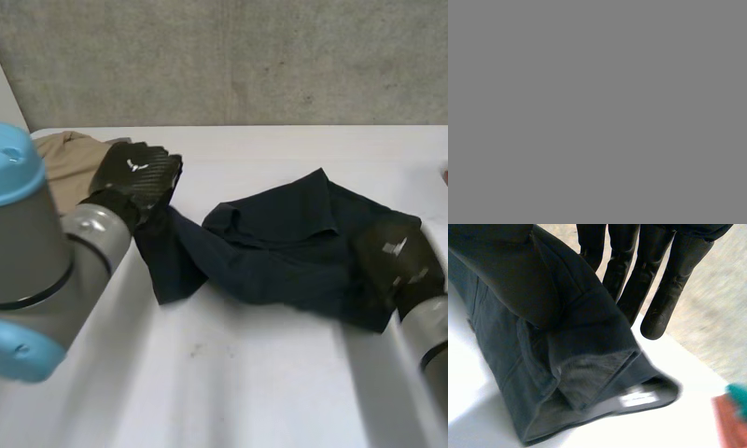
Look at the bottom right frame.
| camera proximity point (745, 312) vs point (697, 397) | point (697, 397) |
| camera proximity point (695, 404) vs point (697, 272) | point (695, 404) |
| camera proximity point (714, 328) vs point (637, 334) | point (637, 334) |
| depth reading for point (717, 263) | 59.0 cm |
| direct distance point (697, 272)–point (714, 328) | 20.4 cm |
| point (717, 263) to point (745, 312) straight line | 18.4 cm |
